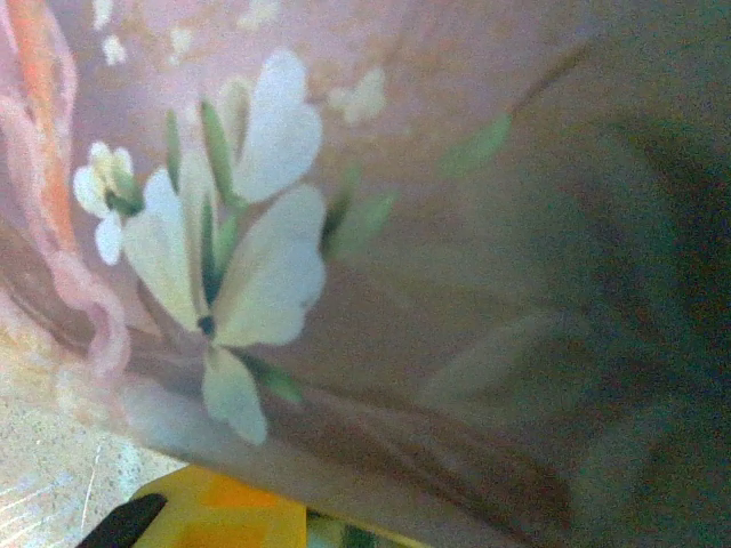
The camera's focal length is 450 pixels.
Question: Which is farther from the spot the photo was taken from, the spot at [93, 429] or the spot at [61, 512]?
Answer: The spot at [61, 512].

Question: How far back is the spot at [2, 401] relative to the spot at [133, 467], as seen by the camera, in centimeters?
Answer: Approx. 7 centimetres.

Question: How far is the spot at [54, 516] from where the picture was taken, in centimeters?
Answer: Approx. 28 centimetres.

Question: Identify the one closer to the camera: the spot at [102, 451] or the spot at [41, 490].
Answer: The spot at [102, 451].

